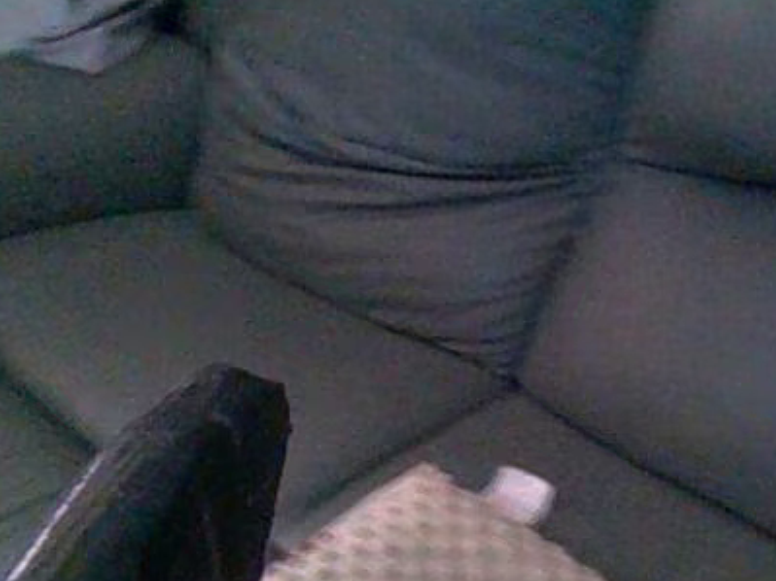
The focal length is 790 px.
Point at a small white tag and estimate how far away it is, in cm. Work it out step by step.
Location: (522, 498)
Edges: (491, 481), (550, 511)
Size in pixels = sqrt((550 - 491)^2 + (511 - 481)^2) = 66 px
Real size ≈ 5.2 cm
Depth = focal length * real size / size in pixels = 790 * 5.2 / 66 = 62.2 cm
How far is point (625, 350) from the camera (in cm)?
70.5
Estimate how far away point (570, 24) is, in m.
0.68
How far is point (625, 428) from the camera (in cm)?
70.1
